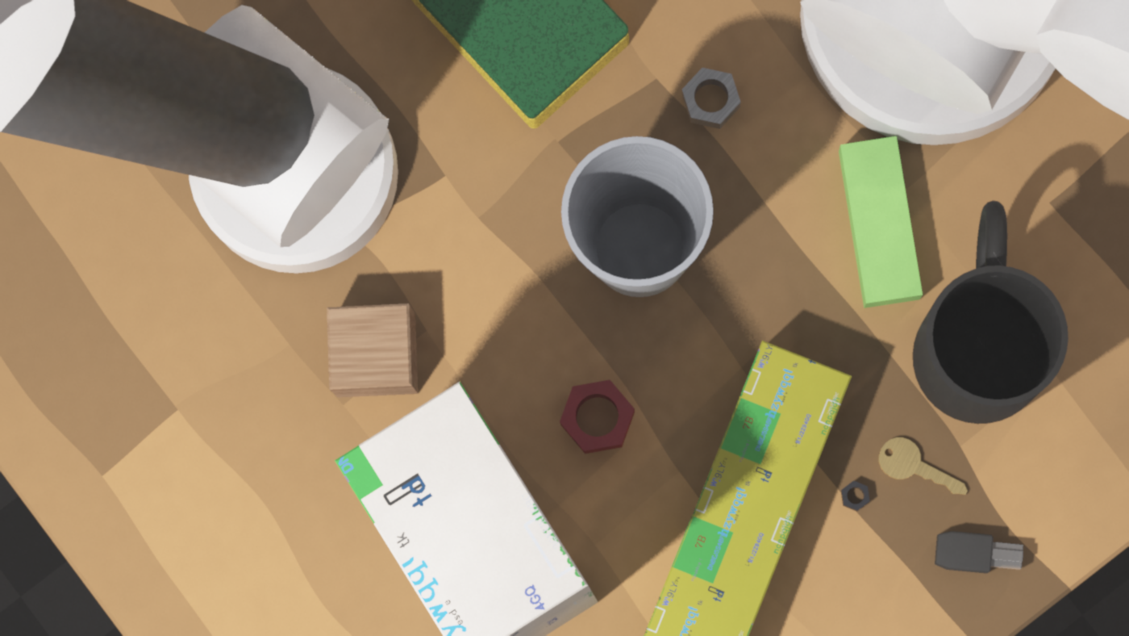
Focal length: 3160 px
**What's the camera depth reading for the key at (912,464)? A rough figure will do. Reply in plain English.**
The distance between the lens and the key at (912,464) is 1.5 meters.

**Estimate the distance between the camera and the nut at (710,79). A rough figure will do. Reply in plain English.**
The nut at (710,79) is at a depth of 1.6 meters.

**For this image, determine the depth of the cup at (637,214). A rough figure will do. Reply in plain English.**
By my estimate, the cup at (637,214) is 1.6 meters from the camera.

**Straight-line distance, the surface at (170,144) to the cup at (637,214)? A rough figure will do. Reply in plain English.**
The segment joining the surface at (170,144) and the cup at (637,214) has a length of 0.4 meters.

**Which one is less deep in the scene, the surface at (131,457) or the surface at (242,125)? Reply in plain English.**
Between the surface at (131,457) and the surface at (242,125), the one more in the foreground is the surface at (242,125).

